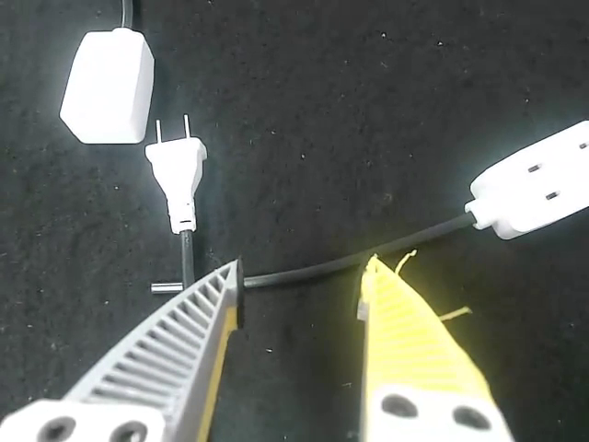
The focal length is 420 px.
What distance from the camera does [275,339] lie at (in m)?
0.165

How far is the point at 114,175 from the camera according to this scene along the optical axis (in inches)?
7.70

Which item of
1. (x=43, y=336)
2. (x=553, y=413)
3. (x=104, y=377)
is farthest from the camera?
(x=43, y=336)

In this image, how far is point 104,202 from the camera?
0.191 m

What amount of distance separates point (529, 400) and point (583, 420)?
0.76 inches

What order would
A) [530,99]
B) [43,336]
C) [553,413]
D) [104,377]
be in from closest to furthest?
[104,377], [553,413], [43,336], [530,99]

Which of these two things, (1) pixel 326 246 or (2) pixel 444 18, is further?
(2) pixel 444 18

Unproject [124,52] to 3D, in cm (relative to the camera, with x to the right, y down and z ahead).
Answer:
(-7.3, -7.5, 19.4)

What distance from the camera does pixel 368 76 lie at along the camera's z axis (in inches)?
8.17

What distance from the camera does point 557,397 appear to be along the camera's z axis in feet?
0.499

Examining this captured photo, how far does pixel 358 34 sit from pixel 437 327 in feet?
0.556

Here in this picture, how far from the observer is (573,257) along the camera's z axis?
169 mm

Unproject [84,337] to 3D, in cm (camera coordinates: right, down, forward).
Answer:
(-8.0, 4.9, 17.0)

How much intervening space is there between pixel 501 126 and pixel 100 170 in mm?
186

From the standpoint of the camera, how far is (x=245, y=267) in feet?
0.578

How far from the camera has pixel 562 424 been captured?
0.149 metres

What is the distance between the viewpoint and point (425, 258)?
17.3 cm

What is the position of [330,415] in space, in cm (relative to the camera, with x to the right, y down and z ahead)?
(1.7, 7.4, 15.4)

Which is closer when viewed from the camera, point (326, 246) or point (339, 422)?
point (339, 422)

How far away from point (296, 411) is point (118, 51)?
173 millimetres

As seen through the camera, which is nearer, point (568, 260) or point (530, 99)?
point (568, 260)

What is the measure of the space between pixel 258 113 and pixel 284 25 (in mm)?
56

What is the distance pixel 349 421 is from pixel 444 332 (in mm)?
77
